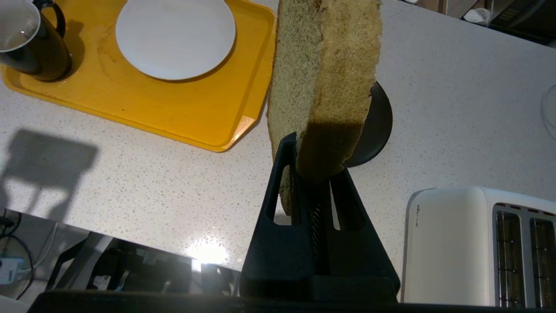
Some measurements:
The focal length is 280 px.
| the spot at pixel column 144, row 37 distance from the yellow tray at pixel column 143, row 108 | 13.2 cm |
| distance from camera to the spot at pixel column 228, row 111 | 48.7 cm |
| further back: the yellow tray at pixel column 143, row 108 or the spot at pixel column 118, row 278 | the spot at pixel column 118, row 278 |
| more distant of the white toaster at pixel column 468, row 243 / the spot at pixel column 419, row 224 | the spot at pixel column 419, row 224 |
